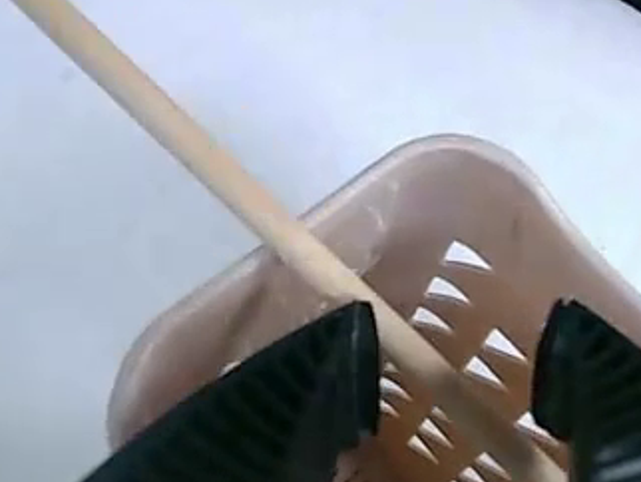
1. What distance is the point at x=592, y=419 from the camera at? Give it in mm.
104
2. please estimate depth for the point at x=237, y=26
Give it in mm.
340
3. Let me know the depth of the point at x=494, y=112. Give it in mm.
332
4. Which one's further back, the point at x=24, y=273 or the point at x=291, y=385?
point at x=24, y=273
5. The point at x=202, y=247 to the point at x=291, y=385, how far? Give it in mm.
191
